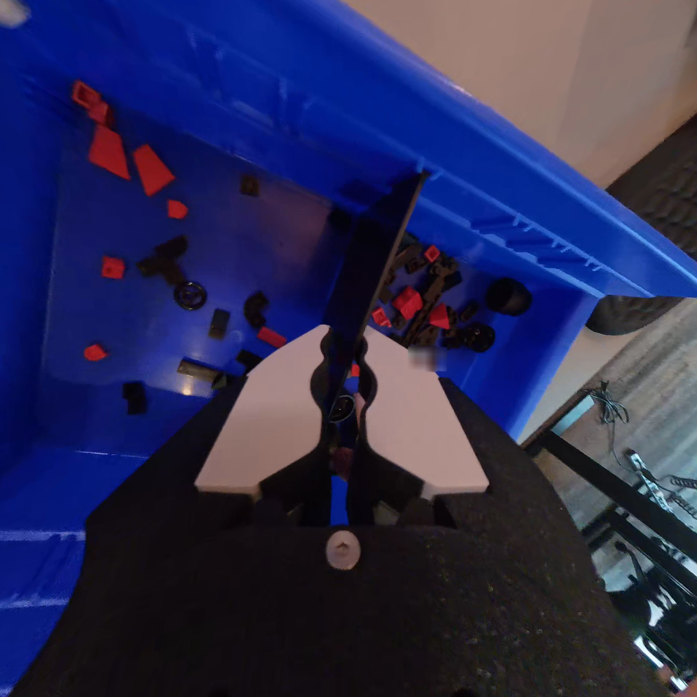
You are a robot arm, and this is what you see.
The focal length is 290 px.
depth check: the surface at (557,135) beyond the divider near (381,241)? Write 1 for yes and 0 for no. 1
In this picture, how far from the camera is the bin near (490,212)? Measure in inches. 4.5 inches
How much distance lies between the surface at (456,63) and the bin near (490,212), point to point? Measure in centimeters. 10.5 centimeters
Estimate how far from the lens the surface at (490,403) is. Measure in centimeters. 20.7 centimeters
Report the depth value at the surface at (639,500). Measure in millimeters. 1024 millimeters
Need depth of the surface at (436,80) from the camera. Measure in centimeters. 6.5 centimeters
